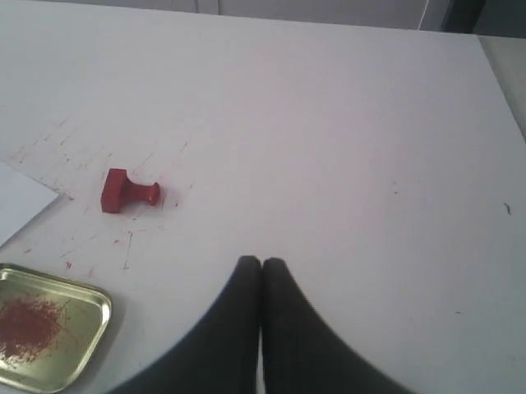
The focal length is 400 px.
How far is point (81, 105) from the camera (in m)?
0.504
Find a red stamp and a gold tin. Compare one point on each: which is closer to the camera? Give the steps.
Red stamp: at (127, 192), depth ≈ 40.3 cm
Gold tin: at (41, 324), depth ≈ 32.9 cm
Comparison: 32.9 < 40.3
Answer: gold tin
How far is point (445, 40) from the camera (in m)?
0.590
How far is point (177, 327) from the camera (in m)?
0.328
